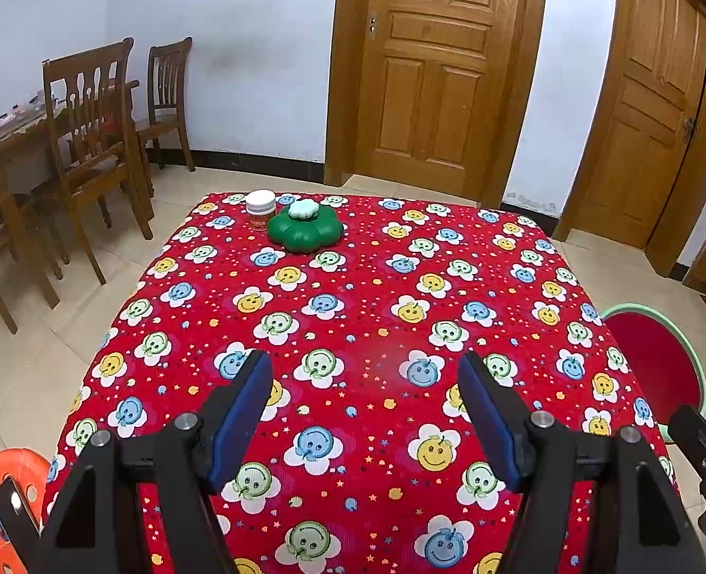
What's the z-distance of the point at (282, 108) from the camera? Answer: 156 cm
how far away is the point at (280, 175) from the point at (428, 489) Answer: 189 cm
What's the distance from my viewpoint to the point at (466, 100)? Answer: 143 cm
depth from camera for the point at (276, 64) Answer: 139 cm
Between the point at (280, 175) and the point at (340, 412), which is nearer the lens? Answer: the point at (340, 412)
